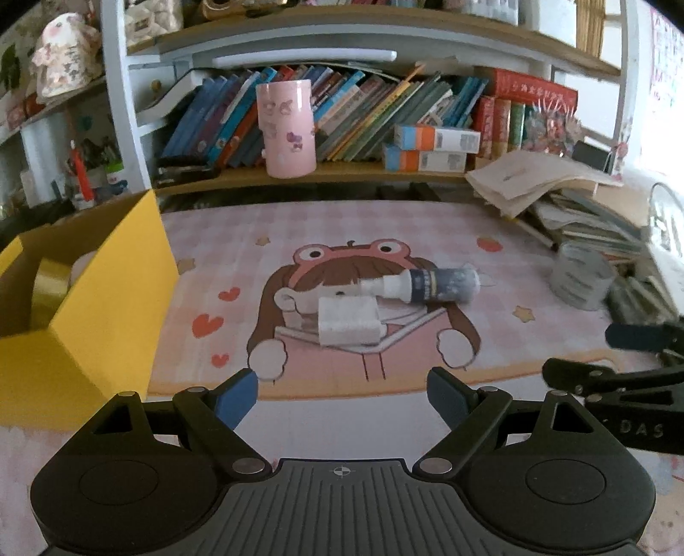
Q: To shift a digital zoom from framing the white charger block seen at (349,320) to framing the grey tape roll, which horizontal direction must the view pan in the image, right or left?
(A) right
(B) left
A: (A) right
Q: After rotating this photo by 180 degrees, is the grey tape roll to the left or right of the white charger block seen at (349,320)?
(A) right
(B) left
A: (B) left
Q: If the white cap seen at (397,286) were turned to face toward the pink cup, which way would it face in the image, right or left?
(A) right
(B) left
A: (B) left
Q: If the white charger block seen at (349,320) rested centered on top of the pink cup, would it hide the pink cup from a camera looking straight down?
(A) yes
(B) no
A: (B) no
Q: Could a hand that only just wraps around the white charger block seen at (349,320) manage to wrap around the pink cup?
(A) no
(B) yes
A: (A) no
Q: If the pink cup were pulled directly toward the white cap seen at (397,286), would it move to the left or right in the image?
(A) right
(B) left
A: (A) right
